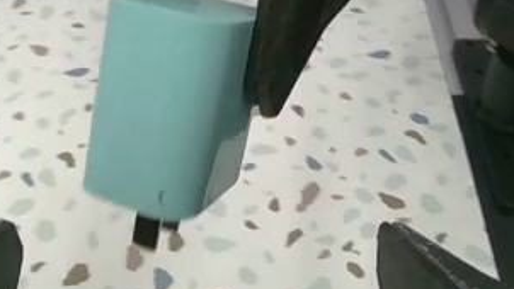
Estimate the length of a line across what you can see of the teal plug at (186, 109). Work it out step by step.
Real size ≈ 3.4 cm
Endpoints: (97, 96), (248, 118)
Size in the image = √((248 − 97)² + (118 − 96)²) = 153 px
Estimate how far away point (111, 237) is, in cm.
46.0
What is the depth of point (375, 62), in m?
0.600
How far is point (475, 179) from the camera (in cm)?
49.5
